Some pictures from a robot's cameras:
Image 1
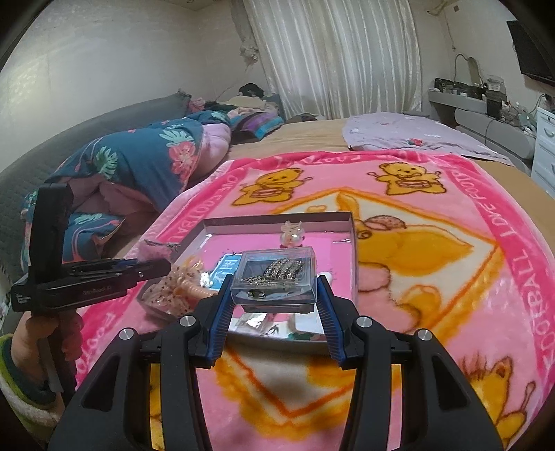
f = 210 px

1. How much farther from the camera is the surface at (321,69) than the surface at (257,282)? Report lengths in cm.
191
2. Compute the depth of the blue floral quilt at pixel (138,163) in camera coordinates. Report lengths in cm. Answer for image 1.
49
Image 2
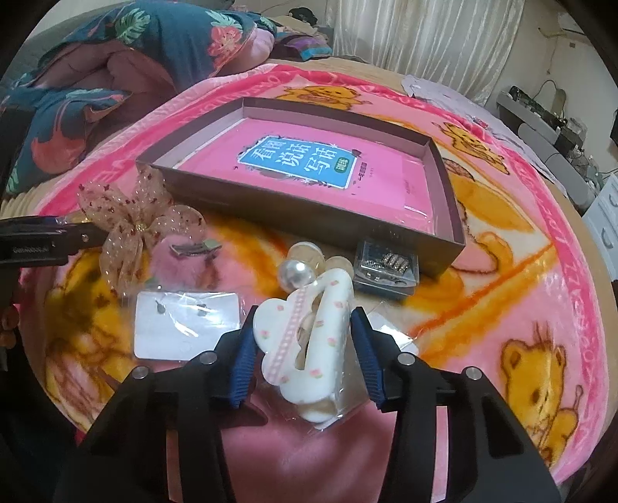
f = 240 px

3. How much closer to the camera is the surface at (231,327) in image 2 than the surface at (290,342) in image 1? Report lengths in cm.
6
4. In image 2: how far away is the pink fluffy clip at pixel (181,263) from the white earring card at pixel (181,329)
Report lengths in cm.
4
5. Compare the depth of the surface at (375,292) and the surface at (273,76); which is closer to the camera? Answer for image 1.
surface at (375,292)
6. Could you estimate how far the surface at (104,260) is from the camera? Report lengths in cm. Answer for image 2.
11
